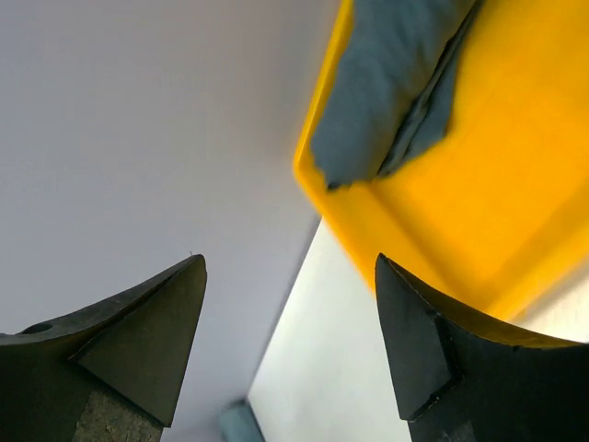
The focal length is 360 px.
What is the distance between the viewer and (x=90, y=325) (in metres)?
0.077

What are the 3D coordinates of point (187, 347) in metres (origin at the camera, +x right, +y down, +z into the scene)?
(-0.040, 0.045, 0.127)

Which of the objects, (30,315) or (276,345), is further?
(276,345)

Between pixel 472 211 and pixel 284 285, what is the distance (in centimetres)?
33.9

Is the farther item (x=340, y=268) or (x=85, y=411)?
(x=340, y=268)

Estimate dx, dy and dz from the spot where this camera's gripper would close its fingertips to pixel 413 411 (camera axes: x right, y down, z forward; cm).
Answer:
(3.5, 3.3, -5.3)

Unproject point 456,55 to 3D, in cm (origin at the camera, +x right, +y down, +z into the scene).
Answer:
(11.2, -11.9, 26.1)

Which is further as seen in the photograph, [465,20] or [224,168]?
[224,168]

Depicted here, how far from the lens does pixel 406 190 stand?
1.079 ft

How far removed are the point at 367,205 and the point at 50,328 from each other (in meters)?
0.303

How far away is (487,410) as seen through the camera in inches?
2.41

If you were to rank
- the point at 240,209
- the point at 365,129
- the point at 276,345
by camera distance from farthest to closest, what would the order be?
the point at 276,345
the point at 240,209
the point at 365,129

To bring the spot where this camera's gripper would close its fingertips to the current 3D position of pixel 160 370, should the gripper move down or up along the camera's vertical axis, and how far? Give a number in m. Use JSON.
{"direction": "down", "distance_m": 0.025}

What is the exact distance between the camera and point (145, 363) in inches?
3.70

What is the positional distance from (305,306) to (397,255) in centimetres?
25.3

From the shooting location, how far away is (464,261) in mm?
289

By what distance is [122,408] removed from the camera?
8.2 cm

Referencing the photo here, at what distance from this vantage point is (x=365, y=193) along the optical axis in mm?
360

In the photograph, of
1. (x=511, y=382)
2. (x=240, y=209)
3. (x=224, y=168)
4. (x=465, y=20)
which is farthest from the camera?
(x=240, y=209)

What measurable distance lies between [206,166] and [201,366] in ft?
1.455

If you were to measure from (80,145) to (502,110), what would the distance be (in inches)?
11.63

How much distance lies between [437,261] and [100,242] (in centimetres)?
29.9

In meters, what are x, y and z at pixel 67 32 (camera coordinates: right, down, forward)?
(-0.135, -0.108, 0.207)

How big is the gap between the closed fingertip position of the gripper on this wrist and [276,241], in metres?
0.311

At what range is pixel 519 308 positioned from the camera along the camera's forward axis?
0.247 m

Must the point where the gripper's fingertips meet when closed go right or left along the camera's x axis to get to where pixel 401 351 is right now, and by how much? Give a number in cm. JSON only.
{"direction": "right", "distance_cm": 3.5}

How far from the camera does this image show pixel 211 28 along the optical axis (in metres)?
0.243
